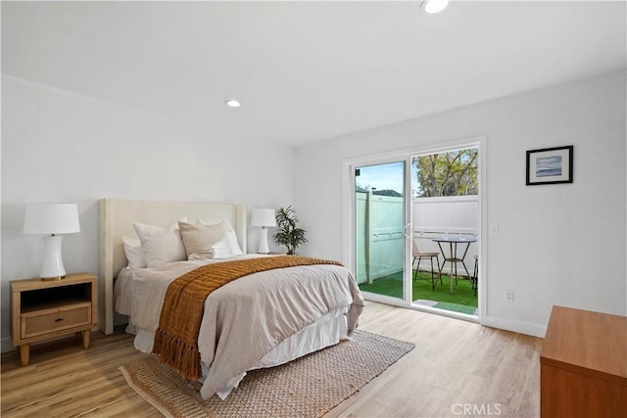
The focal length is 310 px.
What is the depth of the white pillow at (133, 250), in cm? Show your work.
Opposite edges: (129, 236), (136, 268)
Actual size: about 32.7 cm
Size in pixels = sqrt((136 - 129)^2 + (268 - 236)^2) = 33 px
Distance from the camera = focal length * actual size / size in pixels = 310 * 32.7 / 33 = 307.2 cm
